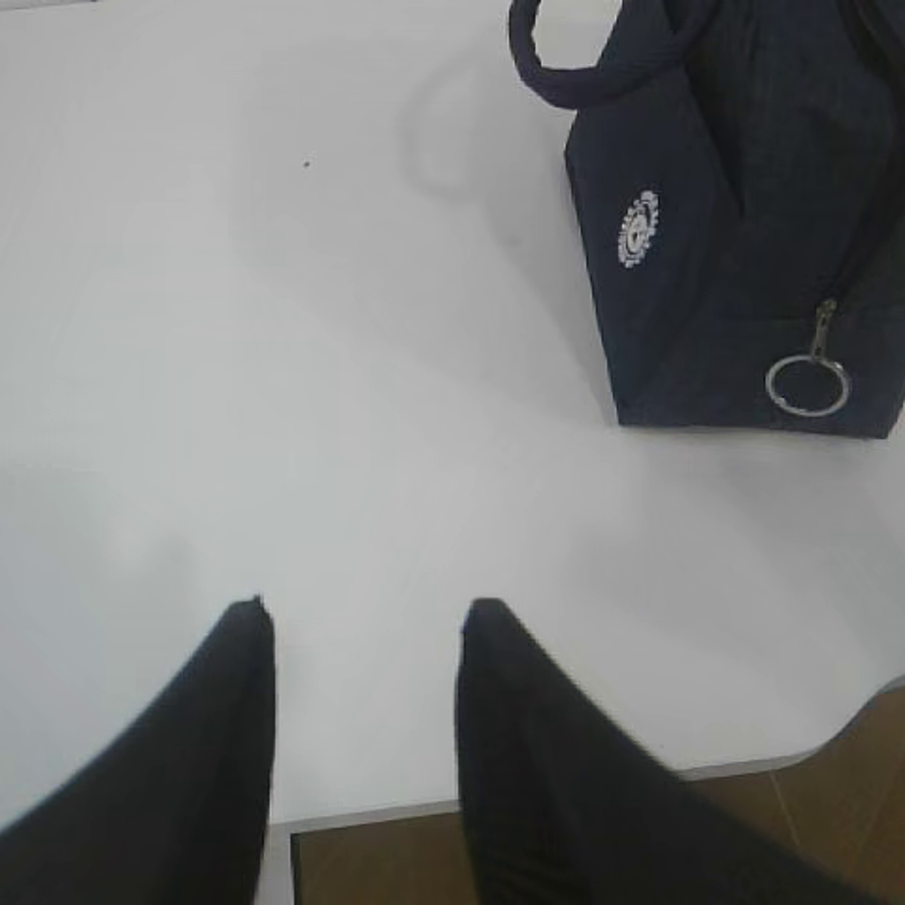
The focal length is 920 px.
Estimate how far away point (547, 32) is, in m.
0.640
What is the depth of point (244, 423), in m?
0.464
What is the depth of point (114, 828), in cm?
7.0
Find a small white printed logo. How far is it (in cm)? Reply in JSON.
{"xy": [636, 229], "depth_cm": 43.8}
